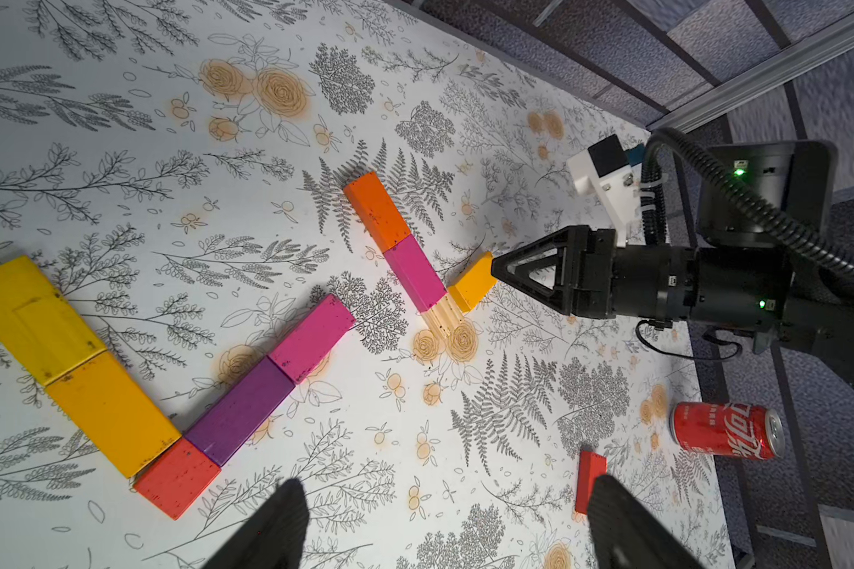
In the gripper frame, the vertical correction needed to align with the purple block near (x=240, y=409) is 8.3 centimeters down.
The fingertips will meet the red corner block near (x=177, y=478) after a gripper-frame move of 15.1 centimeters to the left, 9.8 centimeters down and 7.8 centimeters forward.
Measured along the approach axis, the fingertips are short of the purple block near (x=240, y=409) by 11.2 centimeters.
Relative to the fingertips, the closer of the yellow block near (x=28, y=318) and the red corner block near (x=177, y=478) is the red corner block.
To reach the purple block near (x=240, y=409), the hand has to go left.
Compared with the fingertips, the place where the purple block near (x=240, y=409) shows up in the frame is higher.
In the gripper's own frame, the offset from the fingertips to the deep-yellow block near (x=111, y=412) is 17.9 centimeters to the left, 5.9 centimeters down and 8.6 centimeters forward.
